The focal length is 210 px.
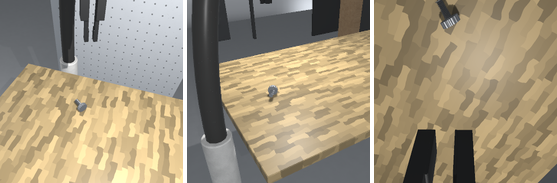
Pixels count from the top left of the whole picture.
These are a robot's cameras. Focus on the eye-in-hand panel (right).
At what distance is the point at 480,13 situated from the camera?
413mm

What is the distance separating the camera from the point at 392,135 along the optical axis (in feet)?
1.869

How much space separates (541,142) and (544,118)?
0.276ft

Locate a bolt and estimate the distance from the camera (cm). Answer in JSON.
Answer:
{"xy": [447, 15], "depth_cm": 39.0}

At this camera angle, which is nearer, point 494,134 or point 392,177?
point 494,134

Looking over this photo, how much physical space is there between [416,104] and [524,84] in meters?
0.271

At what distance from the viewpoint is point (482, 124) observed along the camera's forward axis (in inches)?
21.54

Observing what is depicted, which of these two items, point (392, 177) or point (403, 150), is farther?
point (392, 177)

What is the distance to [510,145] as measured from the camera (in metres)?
0.582

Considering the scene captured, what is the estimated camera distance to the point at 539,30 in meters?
0.428

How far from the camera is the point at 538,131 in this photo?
1.829ft

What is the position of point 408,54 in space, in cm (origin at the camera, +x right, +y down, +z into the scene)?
(-12.8, -8.1, 45.6)

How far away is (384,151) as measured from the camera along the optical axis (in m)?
0.599

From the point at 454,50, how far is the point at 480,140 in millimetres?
268

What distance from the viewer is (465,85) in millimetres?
491

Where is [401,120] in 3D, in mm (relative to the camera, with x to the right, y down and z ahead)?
(-171, 78, 545)

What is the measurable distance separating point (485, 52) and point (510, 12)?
96 millimetres
